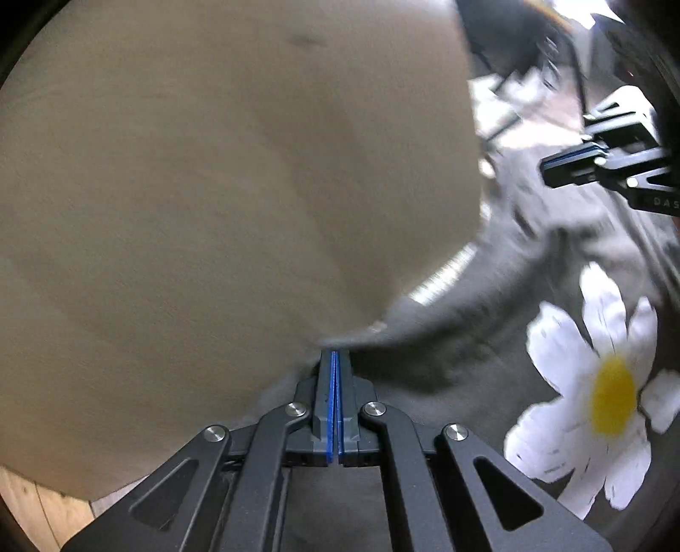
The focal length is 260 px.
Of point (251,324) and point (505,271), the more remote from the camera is point (505,271).
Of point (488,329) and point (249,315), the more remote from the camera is point (488,329).
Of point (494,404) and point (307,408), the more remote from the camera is point (494,404).
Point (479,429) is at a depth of 12cm.
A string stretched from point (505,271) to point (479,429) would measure 11cm.
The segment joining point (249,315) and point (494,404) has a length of 15cm.
